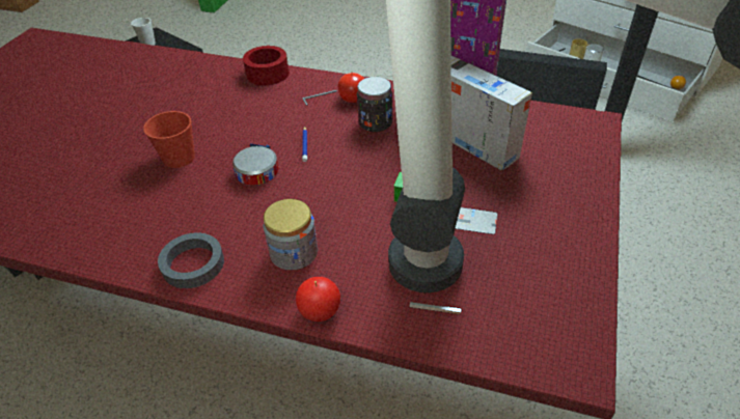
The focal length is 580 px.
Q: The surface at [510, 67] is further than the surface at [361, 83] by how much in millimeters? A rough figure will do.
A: 1041 mm.
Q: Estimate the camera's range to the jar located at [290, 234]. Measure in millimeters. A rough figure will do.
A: 908 mm.
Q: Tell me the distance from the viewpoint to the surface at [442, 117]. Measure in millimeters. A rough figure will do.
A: 732 mm.
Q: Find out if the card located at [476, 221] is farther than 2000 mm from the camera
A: No.
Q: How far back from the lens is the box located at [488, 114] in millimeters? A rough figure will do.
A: 1085 mm.
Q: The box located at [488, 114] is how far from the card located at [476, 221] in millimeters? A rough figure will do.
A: 208 mm.
